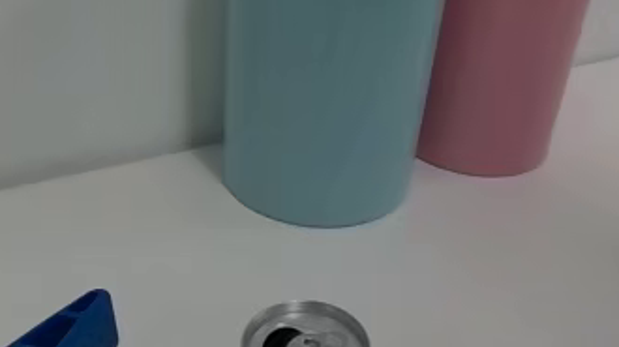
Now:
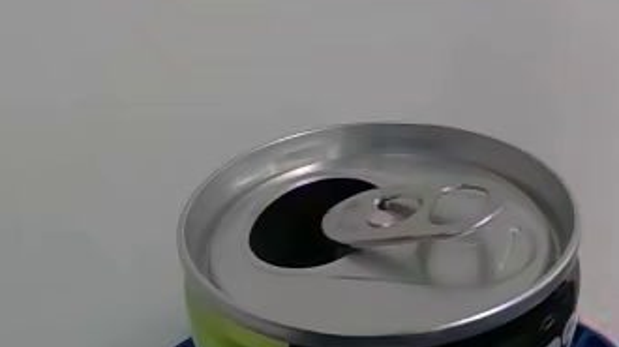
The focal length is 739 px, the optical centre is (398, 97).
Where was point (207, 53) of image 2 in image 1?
out of view
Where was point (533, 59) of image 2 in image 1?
out of view
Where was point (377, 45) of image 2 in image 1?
out of view
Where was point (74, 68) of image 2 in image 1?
out of view
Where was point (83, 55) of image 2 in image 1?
out of view
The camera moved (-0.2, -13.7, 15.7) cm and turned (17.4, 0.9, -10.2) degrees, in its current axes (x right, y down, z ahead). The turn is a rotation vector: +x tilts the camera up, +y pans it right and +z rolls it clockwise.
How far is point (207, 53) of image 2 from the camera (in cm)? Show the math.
Match in image 1: out of view, so can't triangulate
Depth by eye: about 37.2 cm
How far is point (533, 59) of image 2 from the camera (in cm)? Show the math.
Match in image 1: out of view, so can't triangulate
Depth by eye: about 49.5 cm
